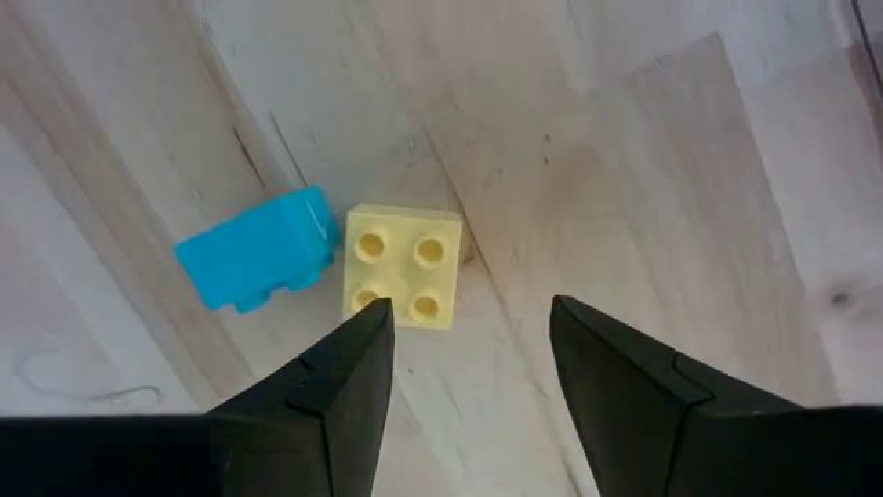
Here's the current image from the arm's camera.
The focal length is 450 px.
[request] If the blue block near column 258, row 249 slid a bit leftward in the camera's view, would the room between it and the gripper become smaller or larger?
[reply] Larger.
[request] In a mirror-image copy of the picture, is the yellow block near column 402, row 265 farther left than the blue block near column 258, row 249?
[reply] Yes.
